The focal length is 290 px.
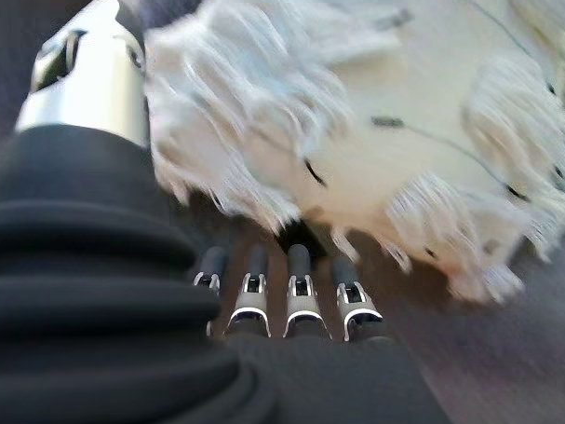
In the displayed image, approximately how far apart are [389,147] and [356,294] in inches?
4.11

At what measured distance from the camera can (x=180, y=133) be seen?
161mm

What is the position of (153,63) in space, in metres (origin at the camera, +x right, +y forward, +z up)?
(-0.071, 0.153, 0.081)

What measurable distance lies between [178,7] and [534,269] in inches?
15.79

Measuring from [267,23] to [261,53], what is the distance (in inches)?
0.60

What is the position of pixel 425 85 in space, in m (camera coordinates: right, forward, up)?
(0.084, 0.174, 0.075)

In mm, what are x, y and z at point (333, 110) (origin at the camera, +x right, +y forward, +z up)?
(29, 165, 58)

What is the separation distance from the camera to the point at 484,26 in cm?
18.1

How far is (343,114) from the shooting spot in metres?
0.168

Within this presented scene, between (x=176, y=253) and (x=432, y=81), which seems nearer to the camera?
(x=176, y=253)

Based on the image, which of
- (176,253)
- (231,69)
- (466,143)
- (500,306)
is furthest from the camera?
(500,306)

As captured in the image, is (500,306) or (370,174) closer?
(370,174)

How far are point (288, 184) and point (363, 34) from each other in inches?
3.77

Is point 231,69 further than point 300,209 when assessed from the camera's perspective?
No

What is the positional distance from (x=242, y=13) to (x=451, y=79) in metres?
0.129

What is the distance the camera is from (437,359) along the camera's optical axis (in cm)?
33.7

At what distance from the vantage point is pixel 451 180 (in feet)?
0.702

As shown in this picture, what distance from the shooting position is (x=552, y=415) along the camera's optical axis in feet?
0.869

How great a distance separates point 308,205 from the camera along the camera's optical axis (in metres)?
0.217

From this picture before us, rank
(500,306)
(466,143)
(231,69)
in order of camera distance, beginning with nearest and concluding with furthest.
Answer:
(231,69)
(466,143)
(500,306)

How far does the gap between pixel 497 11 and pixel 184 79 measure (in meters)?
0.198

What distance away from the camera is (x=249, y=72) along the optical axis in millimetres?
146

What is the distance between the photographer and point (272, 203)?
20.5 centimetres
